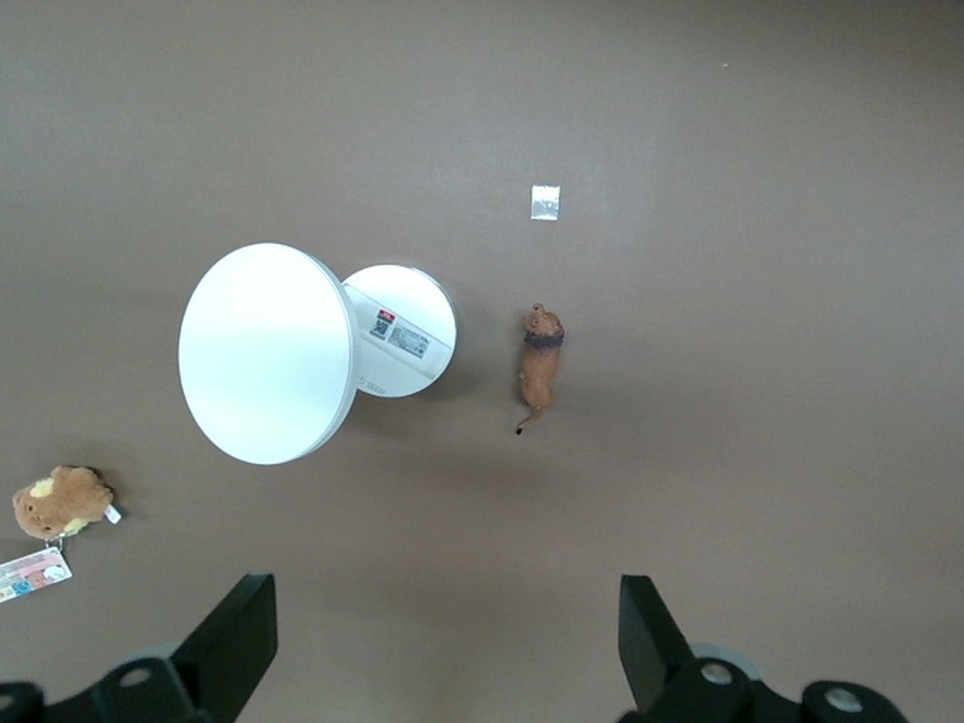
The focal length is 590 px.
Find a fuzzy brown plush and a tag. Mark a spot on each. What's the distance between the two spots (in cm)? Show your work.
Fuzzy brown plush: pixel (57, 505), depth ≈ 53.9 cm
Tag: pixel (27, 573), depth ≈ 58.6 cm
Offset in the image plane ≈ 10.2 cm
Depth offset = 58.6 − 53.9 = 4.7 cm
Distance = √(offset in the image plane² + depth offset²) = √(10.2² + 4.7²) = 11.2 cm
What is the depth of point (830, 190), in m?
0.52
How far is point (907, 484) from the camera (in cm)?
56.7
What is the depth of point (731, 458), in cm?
56.3
